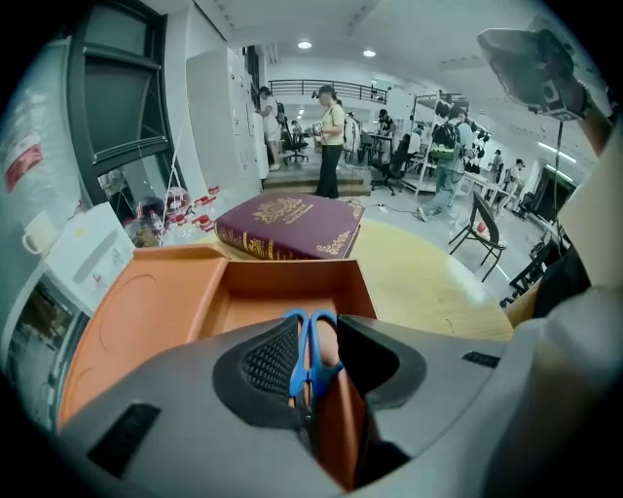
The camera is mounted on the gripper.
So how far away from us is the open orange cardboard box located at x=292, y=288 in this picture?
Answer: Roughly 15.0 centimetres.
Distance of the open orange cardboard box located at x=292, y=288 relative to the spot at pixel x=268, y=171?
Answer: I'd say 274.7 centimetres.
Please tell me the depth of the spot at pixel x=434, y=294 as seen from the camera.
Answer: Estimated at 15.5 centimetres.
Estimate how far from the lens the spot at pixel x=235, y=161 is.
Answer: It's about 119.1 centimetres away.
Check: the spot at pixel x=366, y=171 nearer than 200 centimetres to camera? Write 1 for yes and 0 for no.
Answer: 0
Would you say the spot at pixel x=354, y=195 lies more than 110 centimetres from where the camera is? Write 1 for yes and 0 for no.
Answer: 1
